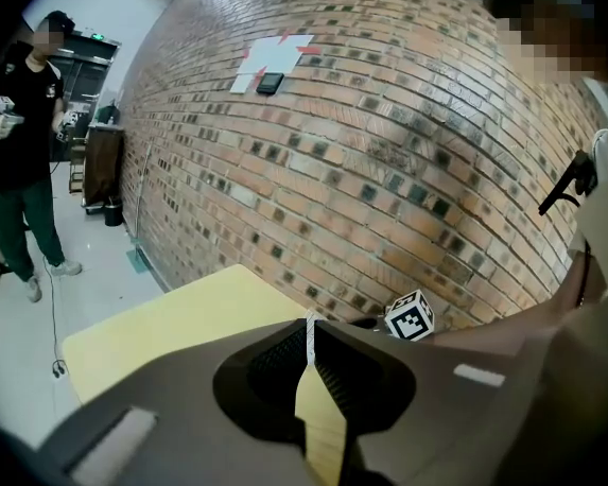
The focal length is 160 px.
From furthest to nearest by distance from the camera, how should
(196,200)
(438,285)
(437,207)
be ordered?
(196,200) > (438,285) > (437,207)

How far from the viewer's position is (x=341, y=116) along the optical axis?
1.290 ft

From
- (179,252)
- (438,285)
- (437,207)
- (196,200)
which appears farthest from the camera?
(179,252)

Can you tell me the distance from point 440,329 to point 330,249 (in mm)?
468

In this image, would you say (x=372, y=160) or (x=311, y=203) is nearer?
(x=372, y=160)

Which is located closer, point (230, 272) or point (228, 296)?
point (228, 296)

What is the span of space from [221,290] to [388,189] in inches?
22.88

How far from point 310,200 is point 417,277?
1.301 ft

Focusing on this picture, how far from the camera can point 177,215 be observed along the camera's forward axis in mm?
766

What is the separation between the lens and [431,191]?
0.35m

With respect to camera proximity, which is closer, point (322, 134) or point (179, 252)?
point (322, 134)

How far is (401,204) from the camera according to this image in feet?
1.27

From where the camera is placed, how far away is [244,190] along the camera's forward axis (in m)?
0.56

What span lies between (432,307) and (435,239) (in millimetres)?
217

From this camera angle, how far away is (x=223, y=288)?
1.581 ft

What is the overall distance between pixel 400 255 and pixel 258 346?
17.95 inches

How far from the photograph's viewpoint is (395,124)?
0.35 m

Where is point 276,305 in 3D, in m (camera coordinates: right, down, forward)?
(-0.095, 0.212, 0.523)

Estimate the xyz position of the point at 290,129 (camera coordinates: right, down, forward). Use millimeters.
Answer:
(-46, -365, 456)

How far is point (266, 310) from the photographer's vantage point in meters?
0.48

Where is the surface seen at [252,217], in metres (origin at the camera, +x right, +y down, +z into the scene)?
(-0.191, -0.096, 0.572)

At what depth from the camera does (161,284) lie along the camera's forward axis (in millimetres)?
1047

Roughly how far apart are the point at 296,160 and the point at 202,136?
53.2 cm
